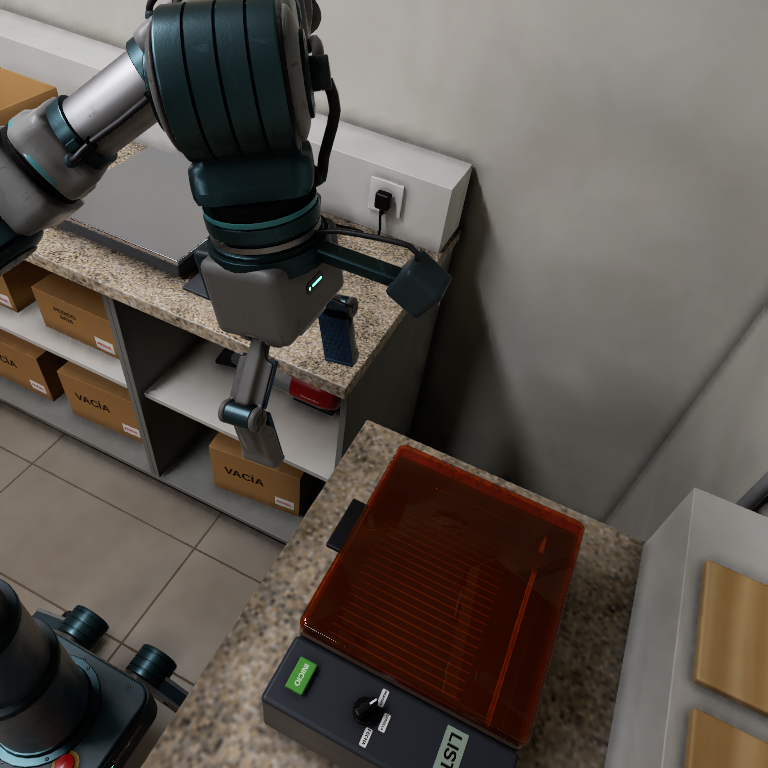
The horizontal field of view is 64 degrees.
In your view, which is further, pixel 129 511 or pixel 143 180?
pixel 129 511

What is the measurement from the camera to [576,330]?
5.289 feet

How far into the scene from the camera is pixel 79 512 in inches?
73.91

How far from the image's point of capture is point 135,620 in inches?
66.19

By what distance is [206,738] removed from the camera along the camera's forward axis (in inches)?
28.77

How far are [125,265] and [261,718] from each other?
94.9cm

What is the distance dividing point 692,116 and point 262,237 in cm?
118.1

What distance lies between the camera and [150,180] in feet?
4.709

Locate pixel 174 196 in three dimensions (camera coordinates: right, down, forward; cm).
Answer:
(-47.9, -42.9, 140.2)

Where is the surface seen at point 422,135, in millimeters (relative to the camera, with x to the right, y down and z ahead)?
(91, -587, 1447)

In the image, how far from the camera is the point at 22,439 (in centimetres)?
203.0

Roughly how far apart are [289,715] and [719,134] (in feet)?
4.088

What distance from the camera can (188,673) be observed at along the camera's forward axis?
1.606 m

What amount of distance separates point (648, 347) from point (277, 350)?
952mm

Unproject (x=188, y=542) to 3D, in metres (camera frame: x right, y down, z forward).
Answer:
(-0.591, 0.479, 1.853)

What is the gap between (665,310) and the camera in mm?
1470

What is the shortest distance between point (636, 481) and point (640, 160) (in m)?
0.979

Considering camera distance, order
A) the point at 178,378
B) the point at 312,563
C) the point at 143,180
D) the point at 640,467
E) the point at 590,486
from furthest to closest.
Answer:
the point at 590,486, the point at 640,467, the point at 178,378, the point at 143,180, the point at 312,563

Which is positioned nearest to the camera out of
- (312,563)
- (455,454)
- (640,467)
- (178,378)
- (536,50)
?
(312,563)

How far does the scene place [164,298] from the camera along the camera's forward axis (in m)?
1.246

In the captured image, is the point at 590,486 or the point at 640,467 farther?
the point at 590,486

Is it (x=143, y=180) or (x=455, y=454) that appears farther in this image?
(x=455, y=454)

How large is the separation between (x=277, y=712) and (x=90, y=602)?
126.2 centimetres
